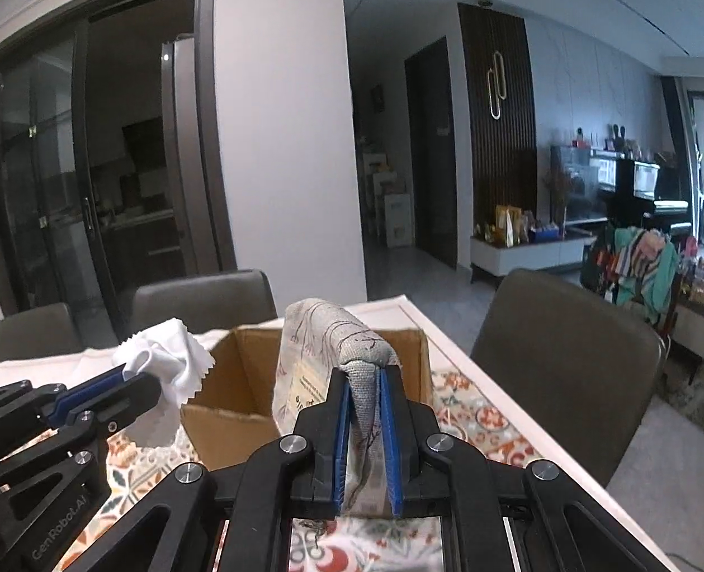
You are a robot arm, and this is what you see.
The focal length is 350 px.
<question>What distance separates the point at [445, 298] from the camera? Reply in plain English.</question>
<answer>Roughly 2.46 meters.</answer>
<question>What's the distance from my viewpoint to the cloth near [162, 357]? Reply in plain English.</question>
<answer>0.15 meters.</answer>
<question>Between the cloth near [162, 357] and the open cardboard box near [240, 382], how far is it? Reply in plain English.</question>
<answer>Looks like 0.27 meters.</answer>
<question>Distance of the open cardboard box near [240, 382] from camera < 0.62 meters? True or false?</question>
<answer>true</answer>
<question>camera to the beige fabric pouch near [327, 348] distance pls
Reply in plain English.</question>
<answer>Close to 0.13 meters.</answer>
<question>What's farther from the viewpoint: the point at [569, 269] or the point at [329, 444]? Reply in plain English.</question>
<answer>The point at [569, 269] is deeper.</answer>
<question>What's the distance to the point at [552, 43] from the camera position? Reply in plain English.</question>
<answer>Somewhere near 2.12 meters.</answer>
